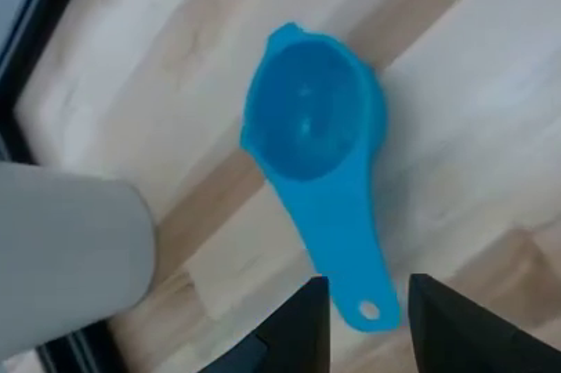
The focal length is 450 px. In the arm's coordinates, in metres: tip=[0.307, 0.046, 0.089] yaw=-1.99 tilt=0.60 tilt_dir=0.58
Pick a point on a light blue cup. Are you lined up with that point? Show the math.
Light blue cup: pixel (314, 130)
Going straight down, the gripper lands at: (465, 253)
Offset right in the picture ~ -0.074 m
Offset up in the picture ~ 0.059 m
Picture right, in the arm's axes = (cos(yaw), sin(yaw)) = (cos(-1.99), sin(-1.99)) = (-0.407, -0.913)
Picture up, in the arm's axes = (-sin(yaw), cos(yaw)) = (0.913, -0.407)
Move = offset right * picture right + offset up * picture up = -0.074 * (-0.407, -0.913) + 0.059 * (0.913, -0.407) = (0.084, 0.044) m
Target = tip + move = (0.307, 0.046) + (0.084, 0.044) = (0.391, 0.090) m
Distance to move = sqrt(0.084**2 + 0.044**2) = 0.095 m
Lined up (within 0.02 m)? 0.095 >= 0.02, so no
